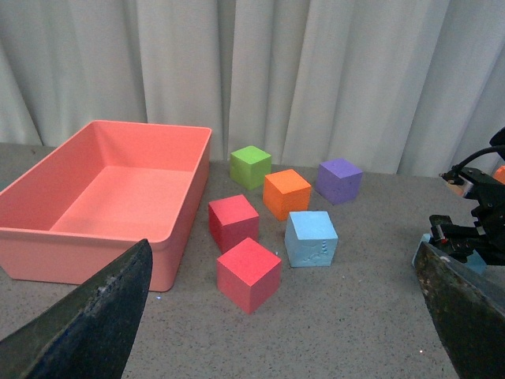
Which way is the red cube at (248,268) from the fingertips, left or right, and how far? Answer in m.
0.015 meters to the left.
What is the vertical displacement of the red cube at (248,268) from the gripper axis in the gripper's frame? Answer in m.
0.201 meters down.
Forward gap along the tool axis between gripper tips and the red cube at (248,268)? Answer in m.
0.206 meters.
